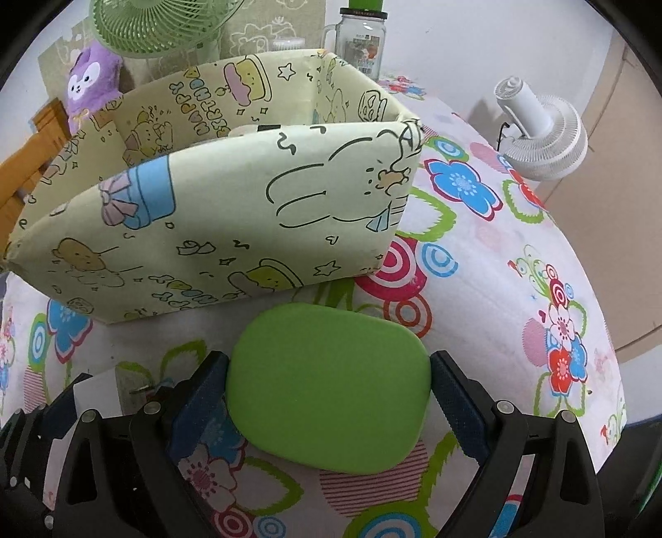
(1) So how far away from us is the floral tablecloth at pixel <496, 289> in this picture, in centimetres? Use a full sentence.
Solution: The range from the camera to the floral tablecloth at pixel <496, 289> is 15.3 cm.
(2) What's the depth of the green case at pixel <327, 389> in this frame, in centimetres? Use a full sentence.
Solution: Looking through the camera, the green case at pixel <327, 389> is about 9.9 cm away.
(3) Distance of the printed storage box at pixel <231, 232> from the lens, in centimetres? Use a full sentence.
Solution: Measured from the camera, the printed storage box at pixel <231, 232> is 8.4 cm away.
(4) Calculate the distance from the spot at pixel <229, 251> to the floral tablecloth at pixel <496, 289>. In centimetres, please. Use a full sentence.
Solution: The straight-line distance between the spot at pixel <229, 251> and the floral tablecloth at pixel <496, 289> is 17.0 cm.
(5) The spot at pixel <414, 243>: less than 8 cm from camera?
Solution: no
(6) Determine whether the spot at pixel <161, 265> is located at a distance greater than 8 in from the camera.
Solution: no
